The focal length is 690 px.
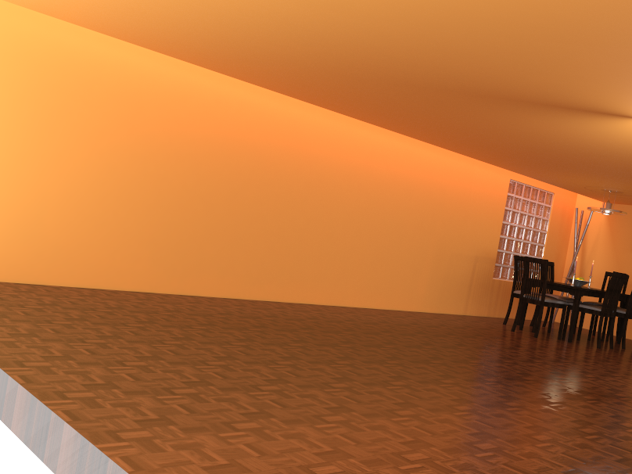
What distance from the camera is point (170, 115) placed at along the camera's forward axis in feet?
17.6

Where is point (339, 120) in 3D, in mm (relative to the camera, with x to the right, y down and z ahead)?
(217, -1087, 6488)

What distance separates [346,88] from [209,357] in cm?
228

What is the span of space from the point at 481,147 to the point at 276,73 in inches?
96.1

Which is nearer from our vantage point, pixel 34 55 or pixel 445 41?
pixel 445 41

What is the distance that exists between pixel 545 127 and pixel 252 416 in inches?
133

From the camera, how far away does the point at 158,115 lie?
5.30 m

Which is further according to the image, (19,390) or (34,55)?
(34,55)

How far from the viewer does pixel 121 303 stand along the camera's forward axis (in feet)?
15.3

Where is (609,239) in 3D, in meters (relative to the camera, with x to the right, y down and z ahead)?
(3.91, 0.04, 9.10)

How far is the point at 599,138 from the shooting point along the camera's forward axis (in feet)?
16.4

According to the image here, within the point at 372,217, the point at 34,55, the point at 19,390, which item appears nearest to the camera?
the point at 19,390

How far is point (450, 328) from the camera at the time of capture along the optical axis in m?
6.47

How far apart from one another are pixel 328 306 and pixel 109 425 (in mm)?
4503

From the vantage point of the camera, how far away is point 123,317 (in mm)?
4122

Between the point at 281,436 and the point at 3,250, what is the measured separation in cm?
310

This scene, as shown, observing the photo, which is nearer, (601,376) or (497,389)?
(497,389)

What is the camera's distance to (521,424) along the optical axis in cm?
311

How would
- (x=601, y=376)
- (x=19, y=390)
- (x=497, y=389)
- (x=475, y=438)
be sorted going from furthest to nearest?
(x=601, y=376), (x=497, y=389), (x=475, y=438), (x=19, y=390)

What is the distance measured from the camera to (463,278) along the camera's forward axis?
8045mm

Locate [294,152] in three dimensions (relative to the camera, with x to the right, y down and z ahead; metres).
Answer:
(-0.19, -0.75, 6.19)

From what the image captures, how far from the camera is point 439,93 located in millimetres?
4475

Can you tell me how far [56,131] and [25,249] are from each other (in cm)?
83
